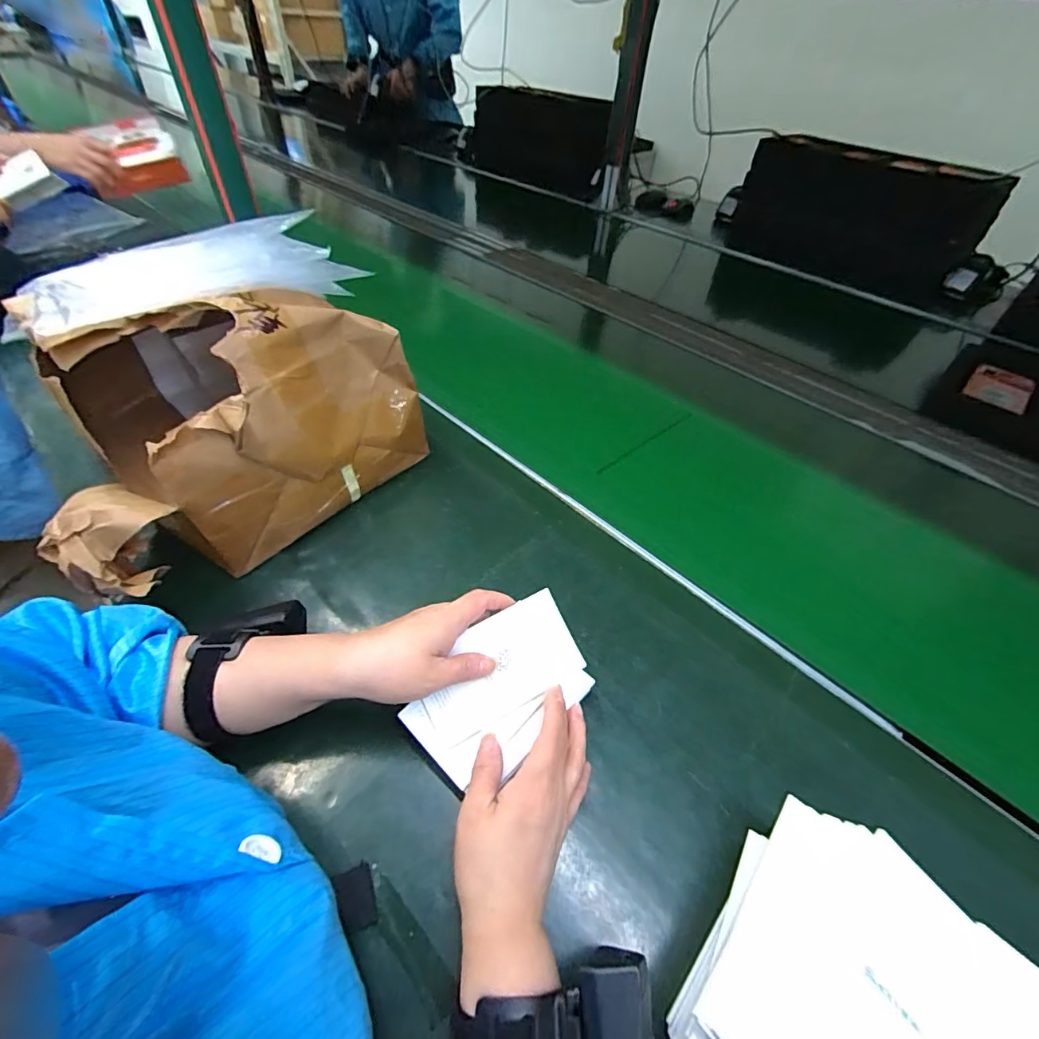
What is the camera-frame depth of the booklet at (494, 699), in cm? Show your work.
Edge pixels: (564, 620), (433, 760)
Physical size across the view ~ 14.1 cm
Size in pixels = sqrt((564 - 433)**2 + (760 - 620)**2) = 192 px
Focal length ~ 480 px
Distance from the camera = focal length * physical size / size in pixels = 480 * 14.1 / 192 = 35.2 cm
